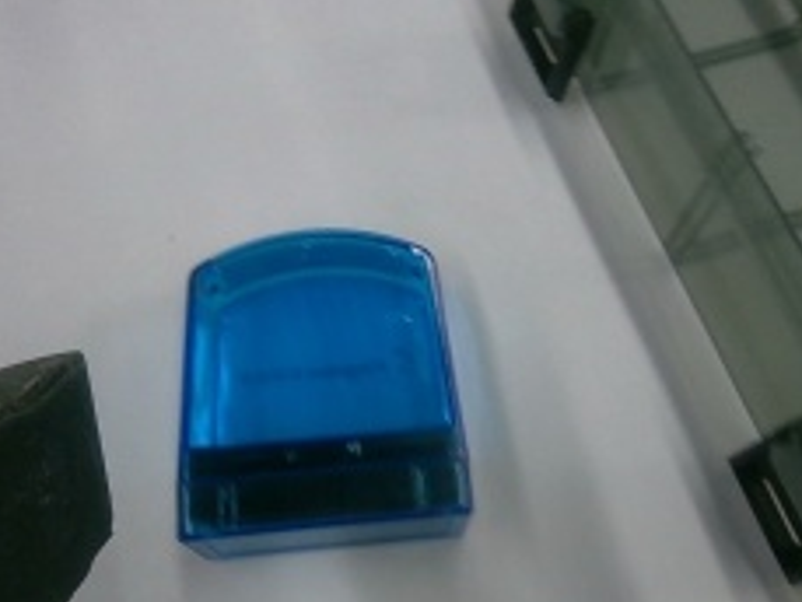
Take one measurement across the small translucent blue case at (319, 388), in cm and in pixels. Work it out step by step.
Actual size ≈ 4.9 cm
Opposite edges: (182, 400), (454, 377)
Size in the image = √((454 − 182)² + (400 − 377)²) = 273 px
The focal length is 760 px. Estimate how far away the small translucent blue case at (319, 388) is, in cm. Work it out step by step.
Depth = focal length × actual size ÷ size in the image = 760 × 4.9 ÷ 273 = 13.6 cm
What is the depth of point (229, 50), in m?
0.186
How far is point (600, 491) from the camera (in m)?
0.150
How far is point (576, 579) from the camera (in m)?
0.144
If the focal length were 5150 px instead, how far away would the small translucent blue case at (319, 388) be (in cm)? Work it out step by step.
Depth = focal length × actual size ÷ size in the image = 5150 × 4.9 ÷ 273 = 92.4 cm
